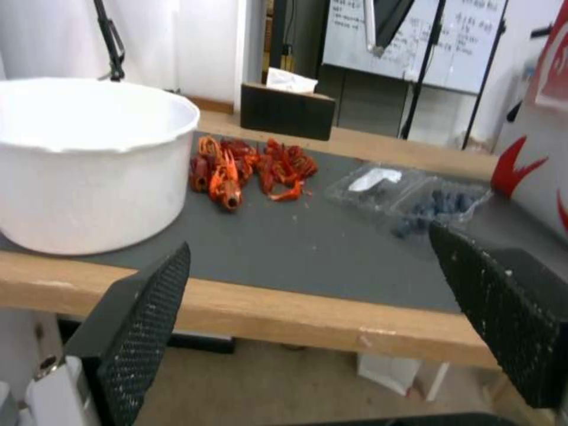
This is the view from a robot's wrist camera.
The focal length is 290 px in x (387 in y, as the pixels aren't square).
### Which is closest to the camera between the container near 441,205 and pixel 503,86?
The container near 441,205 is closer.

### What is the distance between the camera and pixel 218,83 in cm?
Around 79.1 cm.

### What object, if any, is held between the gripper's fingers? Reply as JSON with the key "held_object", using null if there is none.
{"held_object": null}

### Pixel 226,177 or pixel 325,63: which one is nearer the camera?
Pixel 226,177, by the look of it.

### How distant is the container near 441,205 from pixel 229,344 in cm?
Close to 96.3 cm.

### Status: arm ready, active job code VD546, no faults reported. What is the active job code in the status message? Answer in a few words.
VD546

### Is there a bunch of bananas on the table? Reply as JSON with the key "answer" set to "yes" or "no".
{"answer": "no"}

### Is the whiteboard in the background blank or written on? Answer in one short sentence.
The whiteboard is written on.

